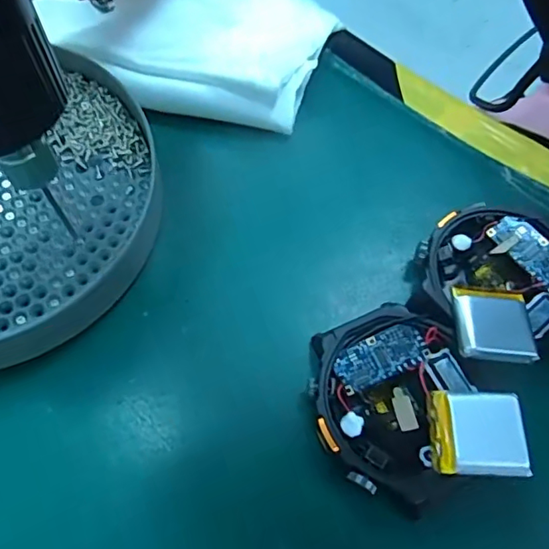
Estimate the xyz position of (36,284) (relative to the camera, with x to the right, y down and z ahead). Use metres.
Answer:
(-0.070, 0.003, 0.153)

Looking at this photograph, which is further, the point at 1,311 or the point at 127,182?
the point at 127,182

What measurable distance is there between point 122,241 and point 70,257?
0.016m

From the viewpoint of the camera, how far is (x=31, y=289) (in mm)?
152

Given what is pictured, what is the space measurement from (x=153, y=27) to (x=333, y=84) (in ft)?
0.238

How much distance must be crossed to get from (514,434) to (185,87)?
0.152 metres

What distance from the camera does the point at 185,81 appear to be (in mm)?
187

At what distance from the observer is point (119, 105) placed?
180 mm

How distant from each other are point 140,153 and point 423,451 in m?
0.127

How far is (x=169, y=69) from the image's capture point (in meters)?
0.187

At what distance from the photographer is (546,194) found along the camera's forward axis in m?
0.190

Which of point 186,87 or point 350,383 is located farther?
point 186,87

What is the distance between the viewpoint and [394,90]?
8.22 inches

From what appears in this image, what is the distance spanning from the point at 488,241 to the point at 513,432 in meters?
0.064

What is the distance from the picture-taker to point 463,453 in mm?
133

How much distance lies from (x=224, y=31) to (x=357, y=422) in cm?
15.4

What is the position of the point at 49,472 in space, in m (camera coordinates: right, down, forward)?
(-0.069, 0.061, 0.158)

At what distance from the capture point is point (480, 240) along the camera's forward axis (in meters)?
0.172

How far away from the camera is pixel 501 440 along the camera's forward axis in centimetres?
13.3

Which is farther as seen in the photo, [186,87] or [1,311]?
[186,87]

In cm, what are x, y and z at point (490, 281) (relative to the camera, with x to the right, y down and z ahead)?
(6.9, 0.2, 17.0)
